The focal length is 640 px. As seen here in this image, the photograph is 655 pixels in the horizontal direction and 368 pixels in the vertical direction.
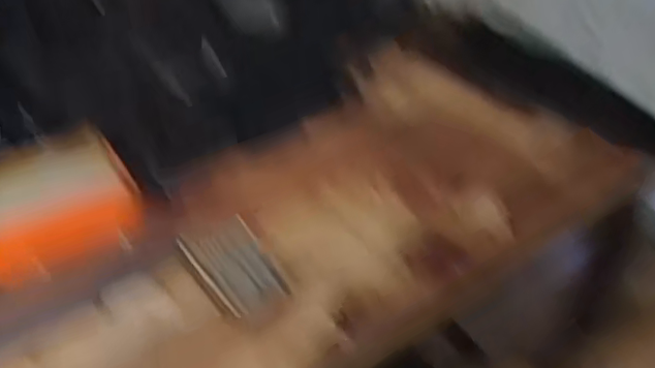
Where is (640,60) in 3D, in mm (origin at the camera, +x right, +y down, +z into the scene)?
(313, -124, 639)

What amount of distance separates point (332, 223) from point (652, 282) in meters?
0.36

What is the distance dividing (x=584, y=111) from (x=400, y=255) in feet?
0.83

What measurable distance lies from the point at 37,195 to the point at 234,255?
0.633 feet

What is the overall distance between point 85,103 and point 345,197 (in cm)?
27.1

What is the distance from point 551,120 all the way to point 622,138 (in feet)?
0.25

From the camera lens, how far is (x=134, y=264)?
54.8 centimetres

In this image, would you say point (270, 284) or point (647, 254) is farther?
point (647, 254)

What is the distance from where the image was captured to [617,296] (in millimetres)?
743

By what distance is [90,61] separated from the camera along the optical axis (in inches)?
25.27

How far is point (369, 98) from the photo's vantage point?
724 mm

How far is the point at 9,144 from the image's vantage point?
1.948 feet

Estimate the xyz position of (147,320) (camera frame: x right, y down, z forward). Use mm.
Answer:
(-144, 109, 509)

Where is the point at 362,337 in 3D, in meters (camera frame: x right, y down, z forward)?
(0.027, 0.121, 0.504)

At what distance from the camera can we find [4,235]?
1.818 ft

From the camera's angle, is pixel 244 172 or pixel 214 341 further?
pixel 244 172

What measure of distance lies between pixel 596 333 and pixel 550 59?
35.3cm

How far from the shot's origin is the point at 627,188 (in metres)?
0.67

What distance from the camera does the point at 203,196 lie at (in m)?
0.61

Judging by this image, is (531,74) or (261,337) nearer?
(261,337)

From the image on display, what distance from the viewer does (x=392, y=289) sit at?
0.53 m
